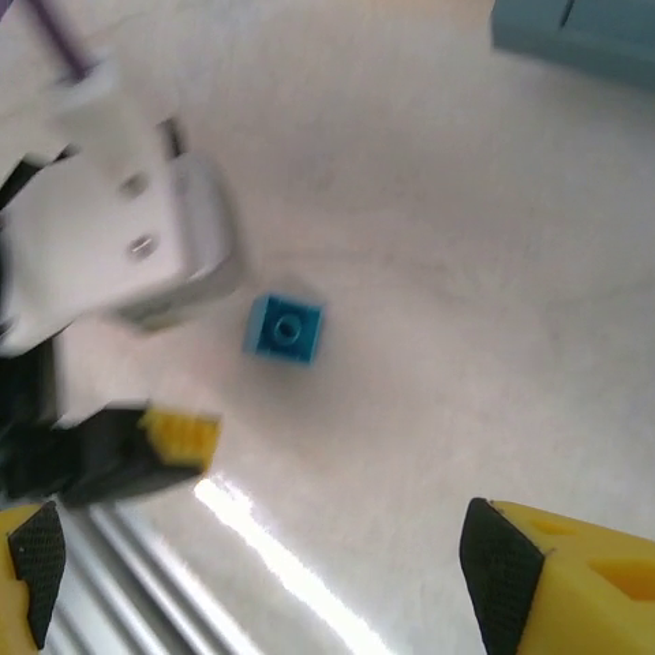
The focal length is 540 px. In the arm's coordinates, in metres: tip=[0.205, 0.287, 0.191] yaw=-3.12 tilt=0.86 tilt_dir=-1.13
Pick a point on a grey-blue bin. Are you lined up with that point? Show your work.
Grey-blue bin: at (601, 34)
Going straight down, the gripper lands at: (424, 510)
Offset right in the picture ≈ 0.096 m
Offset up in the picture ≈ 0.182 m
Picture right, in the arm's axes = (cos(yaw), sin(yaw)) = (cos(-3.12), sin(-3.12)) = (-1.000, -0.022)
Picture up, in the arm's axes = (-sin(yaw), cos(yaw)) = (0.022, -1.000)
Move = offset right * picture right + offset up * picture up = 0.096 * (-1.000, -0.022) + 0.182 * (0.022, -1.000) = (-0.092, -0.184) m
Target = tip + move = (0.205, 0.287) + (-0.092, -0.184) = (0.113, 0.103) m
Distance to move = sqrt((-0.092)^2 + (-0.184)^2) = 0.206 m
Lined up (within 0.02 m)? 0.206 >= 0.02, so no
